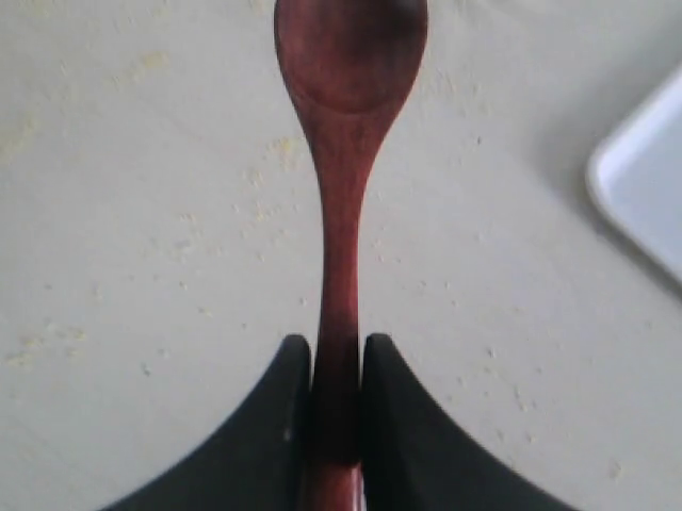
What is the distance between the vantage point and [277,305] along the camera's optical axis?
0.768 ft

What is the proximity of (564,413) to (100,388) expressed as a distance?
19.3 cm

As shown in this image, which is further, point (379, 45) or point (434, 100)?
point (434, 100)

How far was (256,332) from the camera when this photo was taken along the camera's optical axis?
0.745ft

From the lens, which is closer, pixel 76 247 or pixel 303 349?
pixel 303 349

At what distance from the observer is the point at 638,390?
239 millimetres

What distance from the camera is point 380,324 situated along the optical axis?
23.7 centimetres

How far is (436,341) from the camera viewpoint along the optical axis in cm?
23.7

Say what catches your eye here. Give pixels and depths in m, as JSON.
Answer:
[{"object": "tray", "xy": [639, 182], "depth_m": 0.299}, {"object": "wooden spoon", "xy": [346, 128], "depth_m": 0.112}]

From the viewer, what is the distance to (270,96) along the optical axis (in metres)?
0.29

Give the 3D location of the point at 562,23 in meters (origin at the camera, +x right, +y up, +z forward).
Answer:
(0.152, 0.141, 0.359)

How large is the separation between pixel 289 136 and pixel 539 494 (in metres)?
0.23

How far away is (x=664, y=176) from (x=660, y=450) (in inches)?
6.14

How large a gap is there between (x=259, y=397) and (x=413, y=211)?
7.56 inches

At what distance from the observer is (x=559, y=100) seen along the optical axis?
1.062 feet

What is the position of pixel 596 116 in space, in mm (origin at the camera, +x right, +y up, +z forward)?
(156, 70, 321)

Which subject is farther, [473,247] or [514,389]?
[473,247]

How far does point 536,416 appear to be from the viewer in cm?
22.7
